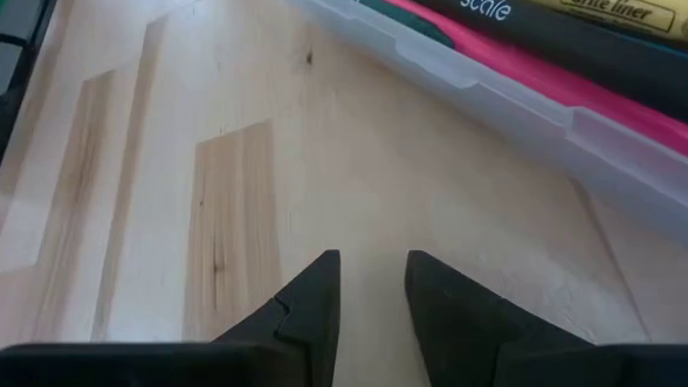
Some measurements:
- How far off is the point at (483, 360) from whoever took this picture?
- 6 centimeters, roughly.
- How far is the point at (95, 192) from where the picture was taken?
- Roughly 18 centimeters from the viewpoint.
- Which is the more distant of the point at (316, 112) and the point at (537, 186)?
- Probably the point at (316, 112).
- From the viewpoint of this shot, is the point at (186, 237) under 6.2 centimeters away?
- no
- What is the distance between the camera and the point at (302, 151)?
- About 14 centimeters from the camera.
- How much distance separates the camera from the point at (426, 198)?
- Depth: 12 centimeters.
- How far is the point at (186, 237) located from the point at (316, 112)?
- Approximately 7 centimeters.
